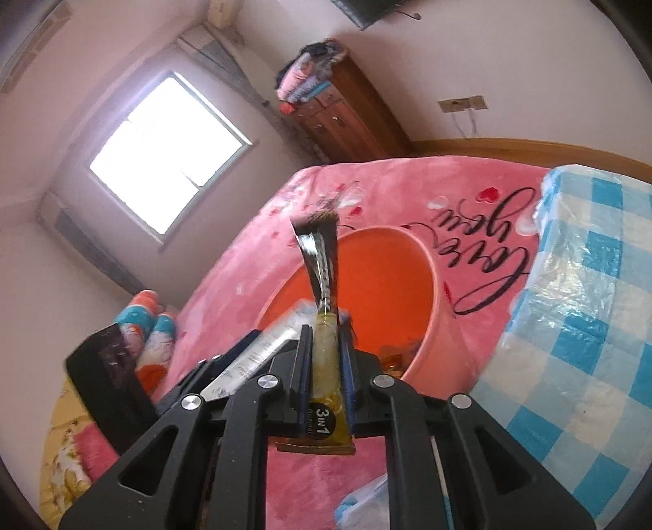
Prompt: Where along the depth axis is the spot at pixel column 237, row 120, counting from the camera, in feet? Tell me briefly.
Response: Depth: 7.1 ft.

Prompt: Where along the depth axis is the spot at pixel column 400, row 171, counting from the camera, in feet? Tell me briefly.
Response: Depth: 2.4 ft.

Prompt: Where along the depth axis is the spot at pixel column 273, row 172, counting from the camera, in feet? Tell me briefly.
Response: Depth: 8.2 ft.

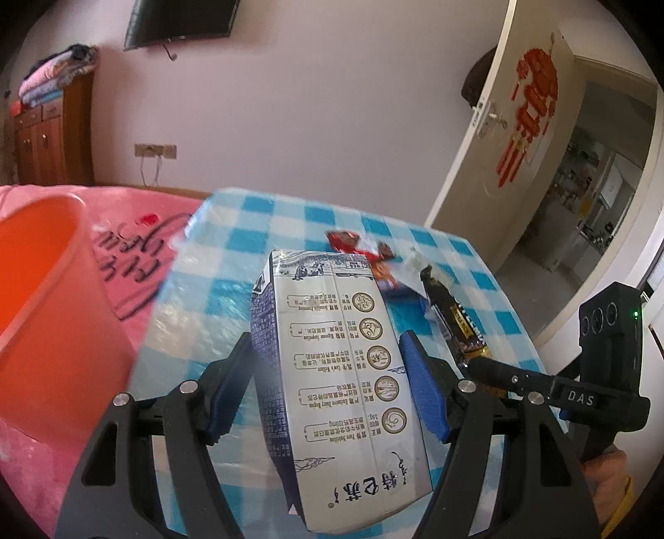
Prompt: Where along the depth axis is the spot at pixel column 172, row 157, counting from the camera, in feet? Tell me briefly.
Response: Depth: 4.2 ft.

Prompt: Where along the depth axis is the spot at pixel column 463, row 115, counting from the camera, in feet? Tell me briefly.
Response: Depth: 3.8 ft.

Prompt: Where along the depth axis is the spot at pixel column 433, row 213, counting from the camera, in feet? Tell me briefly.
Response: Depth: 3.9 ft.

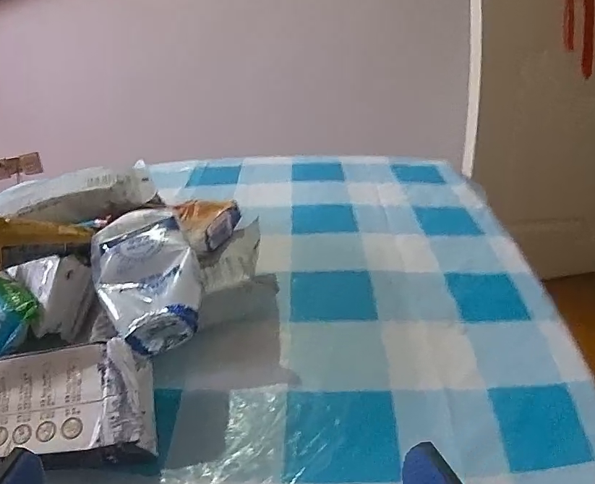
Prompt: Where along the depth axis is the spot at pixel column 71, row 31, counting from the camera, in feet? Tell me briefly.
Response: Depth: 4.3 ft.

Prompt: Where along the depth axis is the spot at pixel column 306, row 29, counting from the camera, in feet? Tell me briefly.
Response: Depth: 4.3 ft.

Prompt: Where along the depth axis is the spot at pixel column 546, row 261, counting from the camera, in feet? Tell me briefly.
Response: Depth: 4.3 ft.

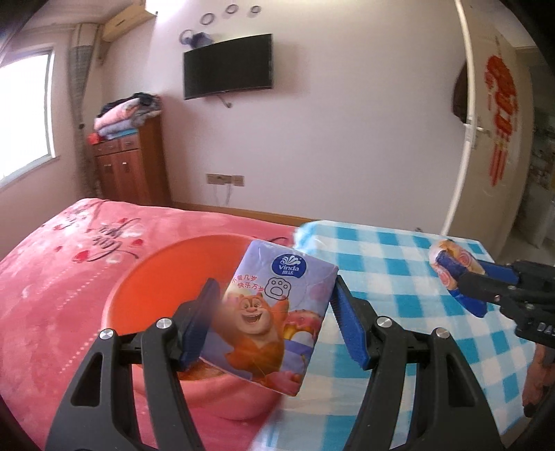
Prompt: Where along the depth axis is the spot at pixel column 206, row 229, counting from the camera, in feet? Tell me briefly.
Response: Depth: 2.4 ft.

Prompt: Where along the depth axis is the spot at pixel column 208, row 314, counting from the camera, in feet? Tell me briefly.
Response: Depth: 0.3 ft.

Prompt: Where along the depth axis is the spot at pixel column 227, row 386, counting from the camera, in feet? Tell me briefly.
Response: Depth: 0.4 ft.

